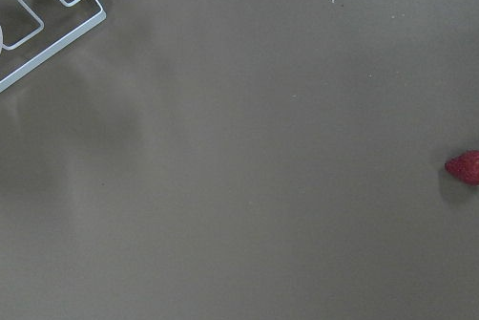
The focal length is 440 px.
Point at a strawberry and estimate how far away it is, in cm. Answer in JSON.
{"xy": [470, 167], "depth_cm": 37.5}
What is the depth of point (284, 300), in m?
0.389
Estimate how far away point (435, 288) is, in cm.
38.3
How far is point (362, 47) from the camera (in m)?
0.427
